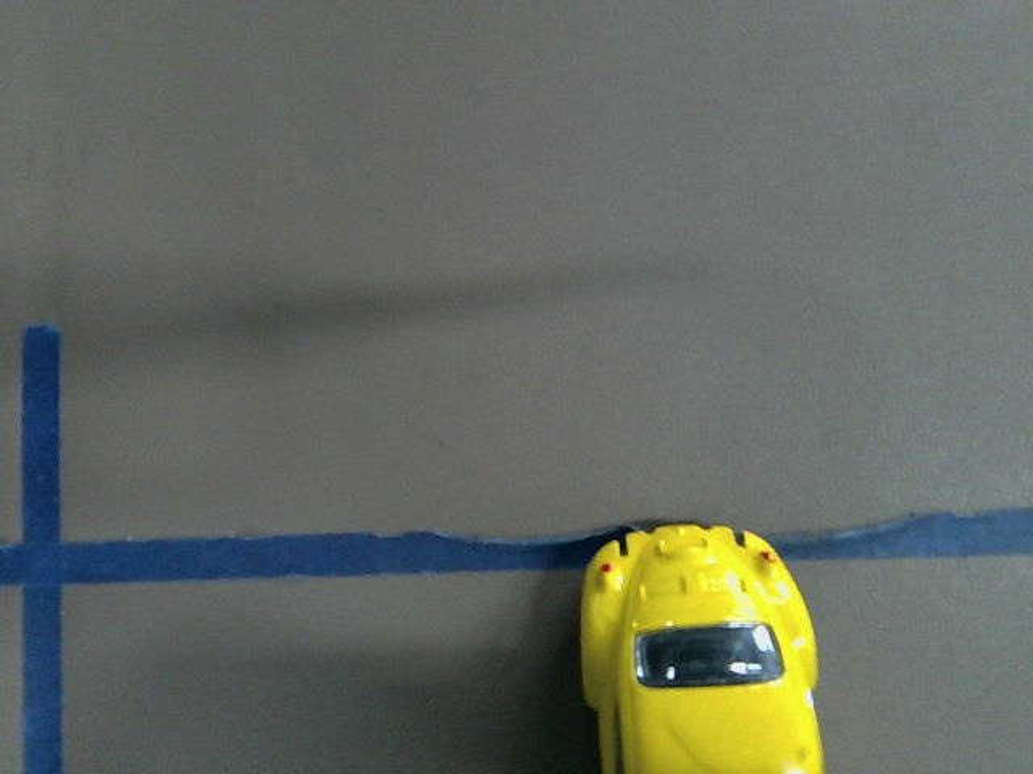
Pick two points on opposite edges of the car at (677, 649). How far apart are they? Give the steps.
Actual size ≈ 4.5 cm
Opposite edges: (581, 649), (815, 649)
Apparent size = 815 - 581 = 234 px
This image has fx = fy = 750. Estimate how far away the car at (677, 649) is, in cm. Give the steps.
Distance from the camera = focal length × actual size / apparent size = 750 × 4.5 / 234 = 14.4 cm
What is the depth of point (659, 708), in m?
0.135
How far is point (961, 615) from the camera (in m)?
0.166
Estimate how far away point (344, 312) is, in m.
0.182
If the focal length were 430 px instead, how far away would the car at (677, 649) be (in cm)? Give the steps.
Distance from the camera = focal length × actual size / apparent size = 430 × 4.5 / 234 = 8.3 cm
